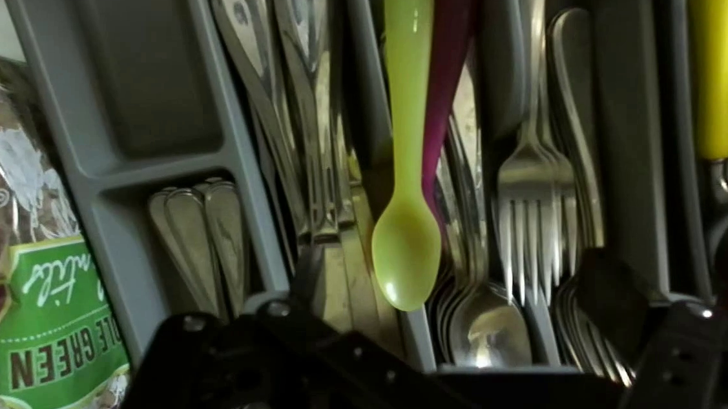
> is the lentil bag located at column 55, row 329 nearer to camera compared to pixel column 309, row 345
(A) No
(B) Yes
(A) No
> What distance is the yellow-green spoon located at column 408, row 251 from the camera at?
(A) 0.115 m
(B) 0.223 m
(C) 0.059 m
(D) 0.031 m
(B) 0.223 m
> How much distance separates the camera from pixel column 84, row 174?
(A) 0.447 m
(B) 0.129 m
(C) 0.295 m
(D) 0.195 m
(D) 0.195 m
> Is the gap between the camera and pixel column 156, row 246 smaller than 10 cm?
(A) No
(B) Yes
(A) No
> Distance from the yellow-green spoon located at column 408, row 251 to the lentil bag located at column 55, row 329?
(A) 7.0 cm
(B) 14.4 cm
(B) 14.4 cm
